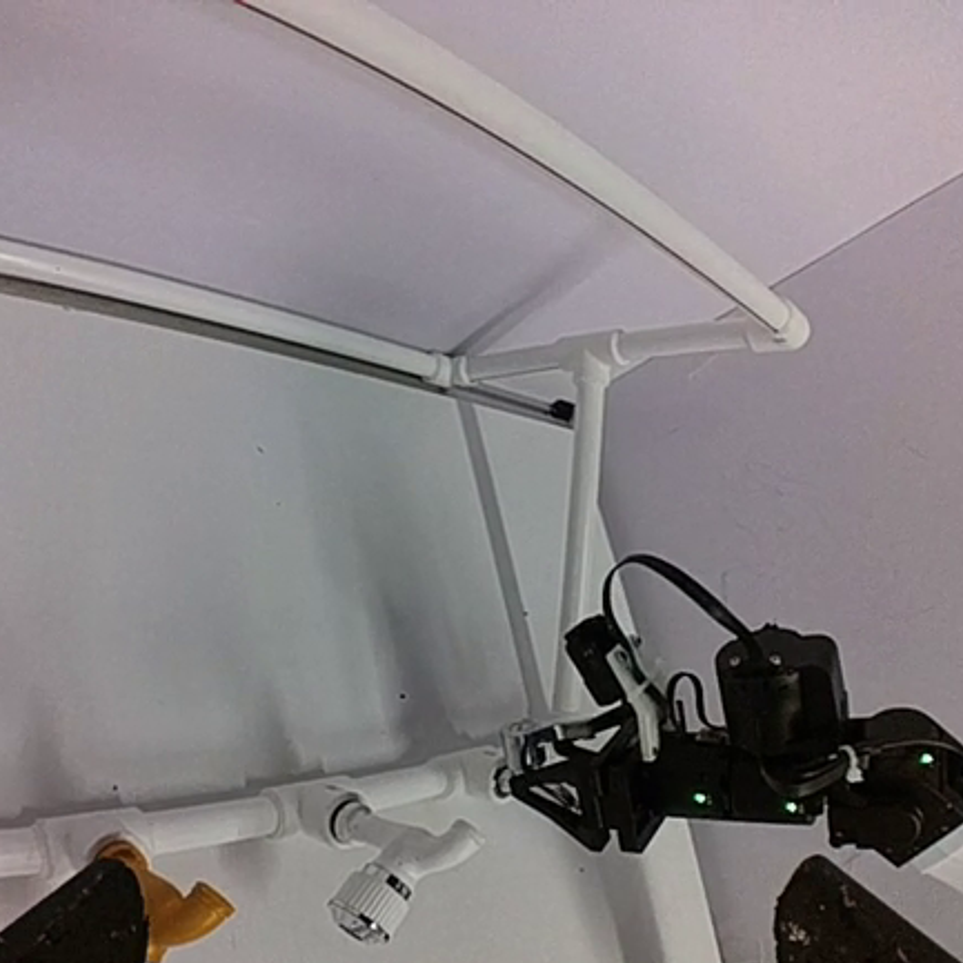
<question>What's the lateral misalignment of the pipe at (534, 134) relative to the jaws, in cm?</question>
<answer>2.9 centimeters right</answer>
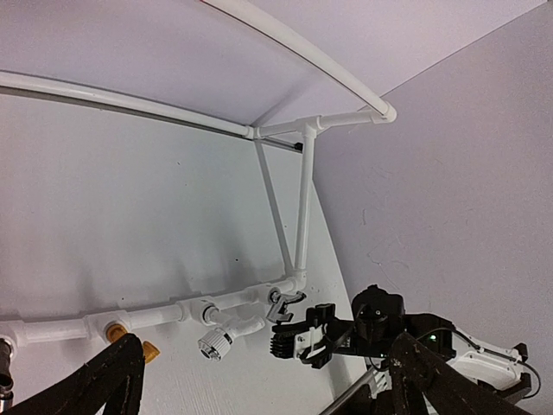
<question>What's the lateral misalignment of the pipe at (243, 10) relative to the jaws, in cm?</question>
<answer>2.7 centimeters left</answer>
